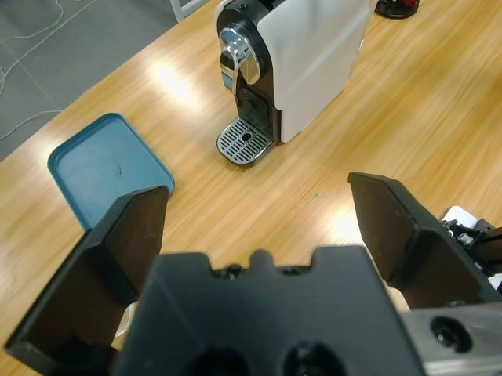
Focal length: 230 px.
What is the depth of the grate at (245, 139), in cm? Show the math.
Physical size ≈ 7.4 cm
Opposite edges: (227, 157), (256, 129)
Apparent size = √((256 - 227)² + (157 - 129)²) = 40 px
Distance from the camera = focal length · physical size / apparent size = 230 · 7.4 / 40 = 42.5 cm
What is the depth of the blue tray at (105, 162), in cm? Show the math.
Physical size ≈ 17.1 cm
Opposite edges: (66, 198), (148, 147)
Apparent size = √((148 - 66)² + (198 - 147)²) = 97 px
Distance from the camera = focal length · physical size / apparent size = 230 · 17.1 / 97 = 40.5 cm
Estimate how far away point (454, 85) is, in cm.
43.7
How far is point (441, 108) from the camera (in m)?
0.424
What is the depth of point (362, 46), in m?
0.487
